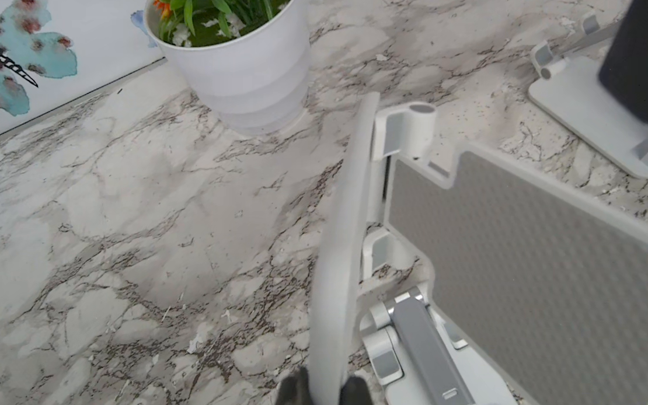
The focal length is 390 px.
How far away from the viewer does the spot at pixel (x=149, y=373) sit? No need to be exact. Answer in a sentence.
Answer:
The camera is 29 cm from the spot at pixel (x=149, y=373).
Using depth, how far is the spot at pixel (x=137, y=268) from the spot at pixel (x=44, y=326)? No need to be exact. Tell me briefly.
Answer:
Straight line: 8 cm.
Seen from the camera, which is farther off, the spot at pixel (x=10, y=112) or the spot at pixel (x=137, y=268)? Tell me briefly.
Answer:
The spot at pixel (x=10, y=112).
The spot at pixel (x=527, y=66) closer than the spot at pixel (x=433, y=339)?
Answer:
No
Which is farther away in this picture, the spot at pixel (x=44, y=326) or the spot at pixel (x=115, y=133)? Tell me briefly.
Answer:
the spot at pixel (x=115, y=133)
